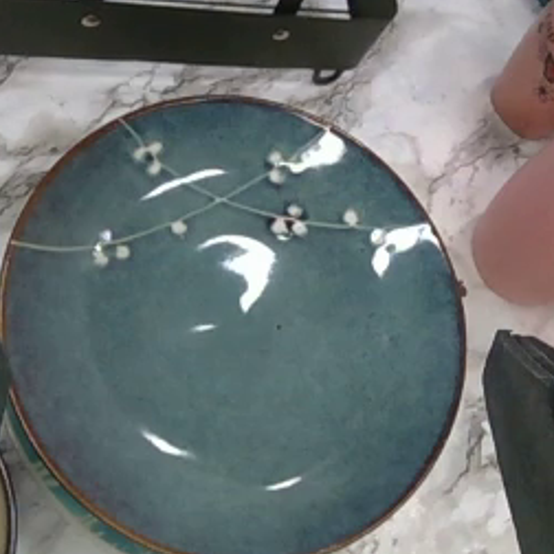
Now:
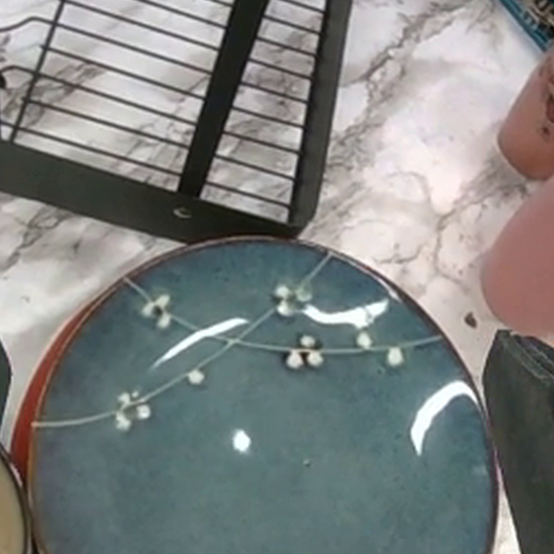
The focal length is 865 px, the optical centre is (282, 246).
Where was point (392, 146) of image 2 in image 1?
[381, 104]
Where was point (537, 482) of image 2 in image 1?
on the gripper
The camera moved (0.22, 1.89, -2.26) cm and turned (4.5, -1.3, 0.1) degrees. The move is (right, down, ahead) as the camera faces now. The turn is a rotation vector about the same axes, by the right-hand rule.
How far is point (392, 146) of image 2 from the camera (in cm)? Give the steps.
Same point in image 1: (381, 104)
Lens distortion: small
With the camera's turn undone = (381, 104) rotated by (-4.5, 1.3, -0.1) degrees = (400, 173)
Shift in y = 173 - 146 = 27 px
Pixels from centre = 173 - 246 = -73 px
Depth = (focal length * move down - pixels from centre * move ahead) / shift = (865 * 1.89 - (-73) * (-2.26)) / 27 = (1634.85 - 164.98) / 27 = 1469.87 / 27 = 54.4 cm
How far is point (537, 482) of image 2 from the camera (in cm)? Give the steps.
Same point in image 1: it moves with the camera, so can't triangulate
Estimated depth: about 12.6 cm
